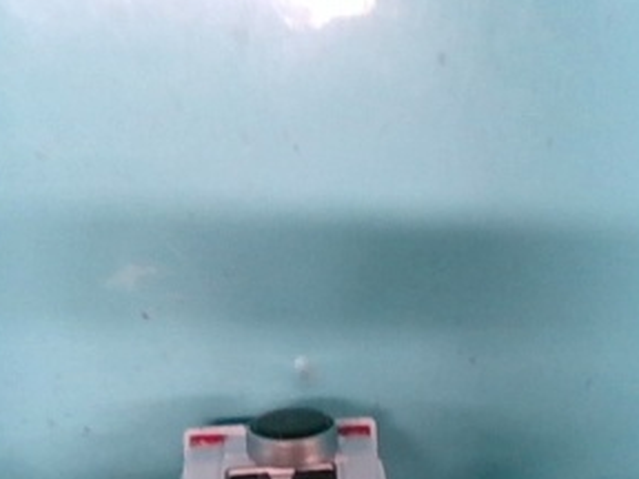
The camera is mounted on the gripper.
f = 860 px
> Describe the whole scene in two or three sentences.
A smooth, pale blue-green surface fills most of the view, with a bright reflection at the top and a broad, soft shadow across the middle. A few small specks and marks are scattered over it. At the bottom edge is part of a light-coloured device with red marks and a round, dark-topped piece with a silvery side, probably the gripper.
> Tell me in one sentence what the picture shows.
The picture shows a mostly bare, light blue-green surface with part of what is probably the gripper at the bottom edge.
> please estimate depth for point <438, 52>
Round it.
22 centimeters
> Looking at this photo, what's the depth of point <389, 384>? Round it.
24 centimeters
> How far away does point <606, 138> sit from the point where this was shot? Round it.
23 centimeters
> Check whether the distance from the camera to the point at <300, 178> exceeds 10 centimeters. (yes/no)
Yes
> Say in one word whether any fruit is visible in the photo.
No
